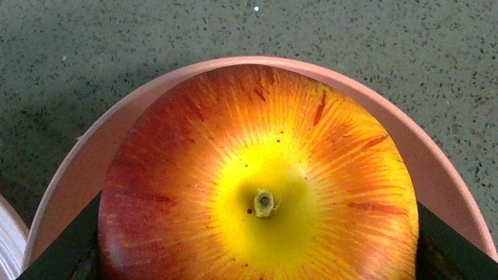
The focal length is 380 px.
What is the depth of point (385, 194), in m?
0.07
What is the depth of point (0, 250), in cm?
14.6
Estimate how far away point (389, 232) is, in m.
0.07
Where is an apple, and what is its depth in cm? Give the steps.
Pixel: (258, 207)
Opposite edges: (101, 196), (414, 196)
Span in the image = 414 − 101 = 313 px
Real span ≈ 5.9 cm
Depth = focal length × real span / span in the image = 380 × 5.9 / 313 = 7.2 cm
